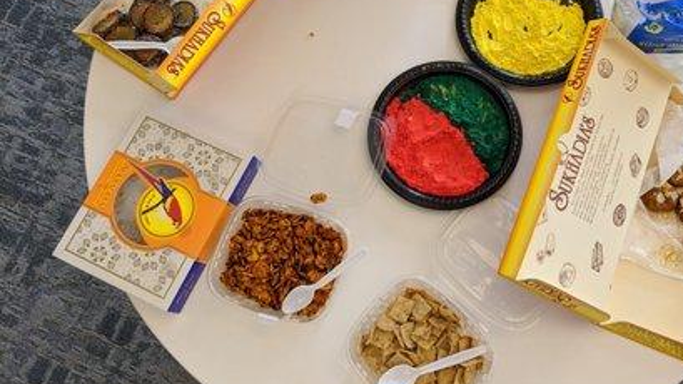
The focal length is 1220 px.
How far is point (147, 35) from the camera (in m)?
1.545
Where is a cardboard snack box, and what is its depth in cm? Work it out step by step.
Location: (607, 207)
Edge pixels: (590, 24), (653, 348)
Size in pixels = √((653 − 590)² + (348 − 24)²) = 330 px
Physical size ≈ 39.0 cm
Depth = focal length × physical size ÷ size in pixels = 1220 × 39.0 ÷ 330 = 144.2 cm
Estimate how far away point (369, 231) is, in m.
1.543
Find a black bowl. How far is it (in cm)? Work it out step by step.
Location: (381, 131)
Edge pixels: (376, 102), (513, 169)
Size in pixels = √((513 − 376)² + (169 − 102)²) = 153 px
Physical size ≈ 19.6 cm
Depth = focal length × physical size ÷ size in pixels = 1220 × 19.6 ÷ 153 = 156.3 cm
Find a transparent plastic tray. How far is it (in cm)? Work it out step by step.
Location: (224, 254)
Edge pixels: (216, 294), (324, 214)
Size in pixels = √((324 − 216)² + (294 − 214)²) = 134 px
Physical size ≈ 16.8 cm
Depth = focal length × physical size ÷ size in pixels = 1220 × 16.8 ÷ 134 = 153.0 cm
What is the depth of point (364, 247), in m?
1.535
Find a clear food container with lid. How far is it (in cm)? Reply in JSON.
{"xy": [461, 296], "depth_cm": 152.1}
